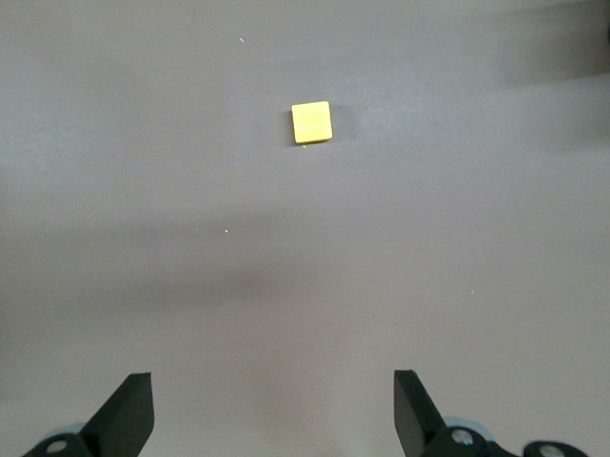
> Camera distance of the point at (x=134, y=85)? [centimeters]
59 cm.
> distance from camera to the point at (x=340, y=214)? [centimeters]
62 cm.
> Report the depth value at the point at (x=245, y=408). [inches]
27 in.
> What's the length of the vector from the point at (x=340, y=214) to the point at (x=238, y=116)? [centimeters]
21 cm.
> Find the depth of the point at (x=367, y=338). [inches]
26 in.
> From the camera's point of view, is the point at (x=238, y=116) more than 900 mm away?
No.
